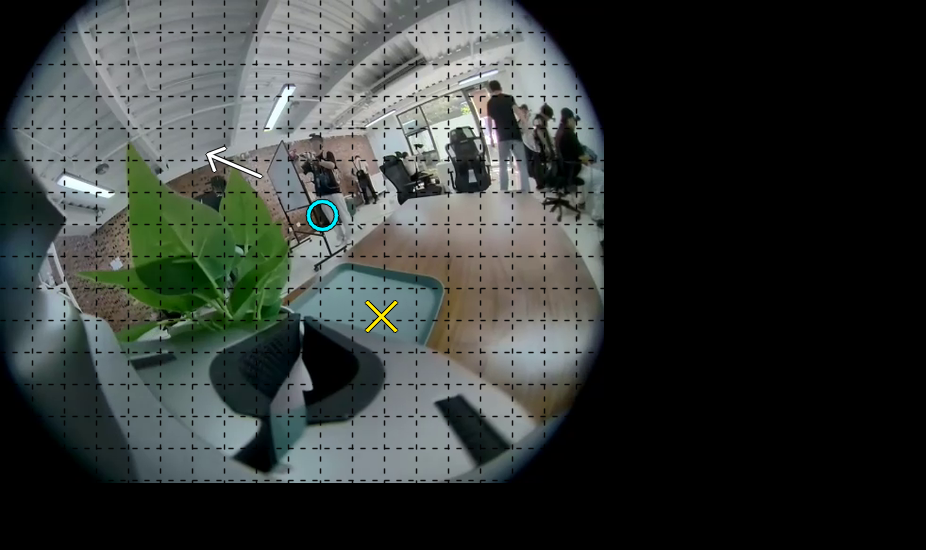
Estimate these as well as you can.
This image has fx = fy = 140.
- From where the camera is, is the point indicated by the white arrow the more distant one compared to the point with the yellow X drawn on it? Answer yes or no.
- yes
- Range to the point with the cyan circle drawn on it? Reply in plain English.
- About 12.2 feet from the camera.
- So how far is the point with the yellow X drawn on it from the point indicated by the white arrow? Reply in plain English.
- Just about 12.2 feet.
